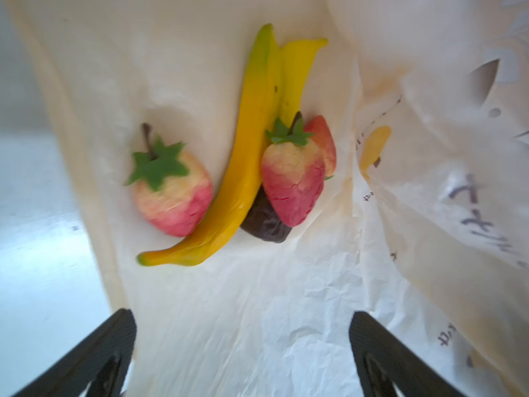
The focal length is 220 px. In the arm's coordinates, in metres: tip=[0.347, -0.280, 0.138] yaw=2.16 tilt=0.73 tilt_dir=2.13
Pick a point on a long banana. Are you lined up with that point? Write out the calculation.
Long banana: at (243, 162)
Spot straight below the gripper: (164, 234)
Gap right in the image ≈ 0.082 m
Gap up in the image ≈ 0.024 m
Image right, in the arm's axes = (cos(yaw), sin(yaw)) = (cos(2.16), sin(2.16)) = (-0.556, 0.831)
Image up, in the arm's axes = (-sin(yaw), cos(yaw)) = (-0.831, -0.556)
Move = gap right · image right + gap up · image up = 0.082 · (-0.556, 0.831) + 0.024 · (-0.831, -0.556) = (-0.066, 0.055) m
New position = tip + move = (0.347, -0.280) + (-0.066, 0.055) = (0.281, -0.225) m
Distance to move = √((-0.066)² + 0.055²) = 0.086 m
Lined up (within 0.02 m)? 0.086 ≥ 0.02, so no
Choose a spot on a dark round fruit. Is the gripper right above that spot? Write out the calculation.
Dark round fruit: at (265, 226)
Spot straight below the gripper: (164, 234)
Gap right in the image ≈ 0.090 m
Gap up in the image ≈ -0.031 m, after correcting for the viewing angle (in raw pixels, the point is above the landing spot)
Image right, in the arm's axes = (cos(yaw), sin(yaw)) = (cos(2.16), sin(2.16)) = (-0.556, 0.831)
Image up, in the arm's axes = (-sin(yaw), cos(yaw)) = (-0.831, -0.556)
Move = gap right · image right + gap up · image up = 0.090 · (-0.556, 0.831) + (-0.031) · (-0.831, -0.556) = (-0.024, 0.092) m
New position = tip + move = (0.347, -0.280) + (-0.024, 0.092) = (0.323, -0.188) m
Distance to move = √((-0.024)² + 0.092²) = 0.095 m
Lined up (within 0.02 m)? 0.095 ≥ 0.02, so no
